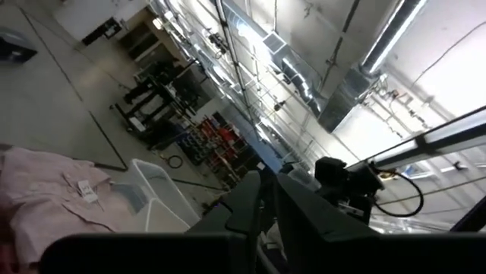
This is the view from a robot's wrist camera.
### From the jaws, how far left or right is the pink cloth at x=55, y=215? Answer in cm. Round it.
Looks like 31 centimetres left.

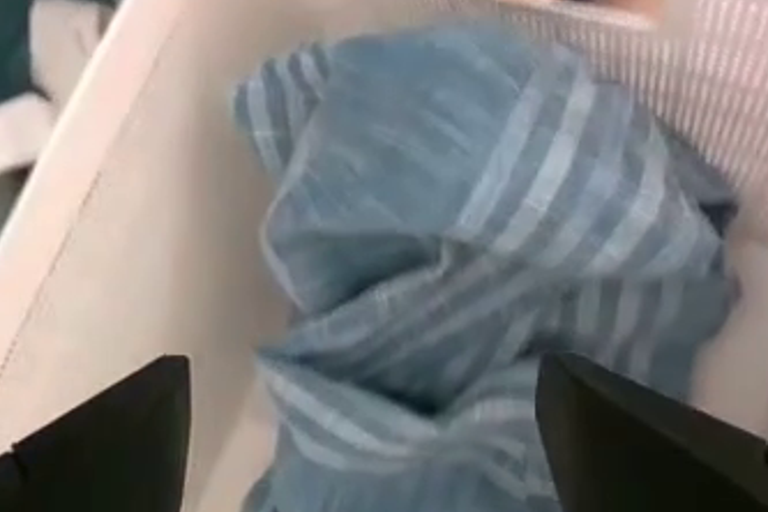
### From the jaws, how far left or right is the blue cloth at x=494, y=224? Answer in cm. Round it.
Looks like 5 centimetres right.

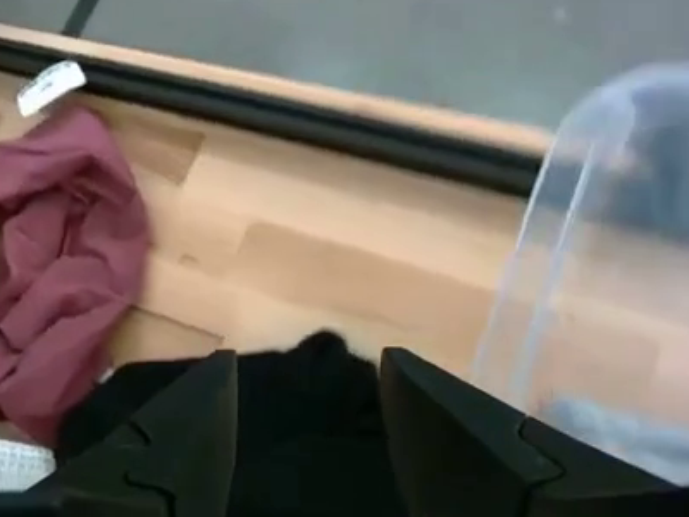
### From the jaws, how far left or right is the grey cloth at x=681, y=455? Answer in cm. Round it.
Looks like 18 centimetres right.

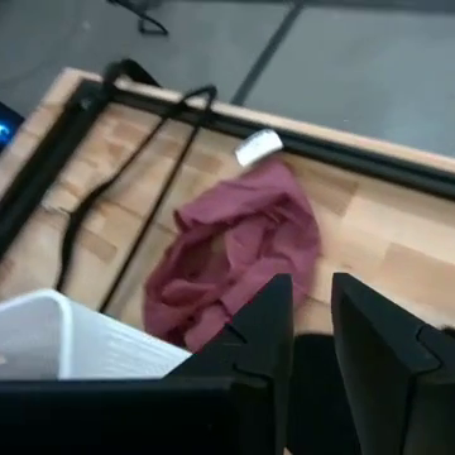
### From the jaws, how far left or right is the maroon cloth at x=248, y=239? Answer in cm. Round it.
Looks like 4 centimetres left.

